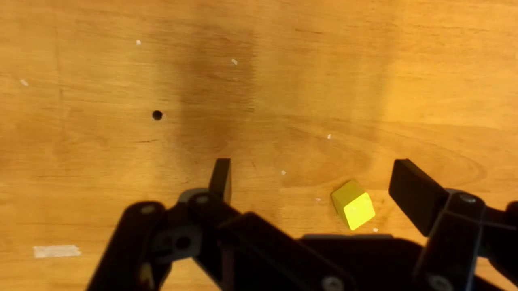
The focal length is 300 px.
Prompt: Estimate the distance from the camera to the yellow block located at 351,199.
Response: About 11.9 inches from the camera.

Prompt: Verify: width of the yellow block located at 351,199 > 0.75 inches? Answer yes or no.
Response: Yes.

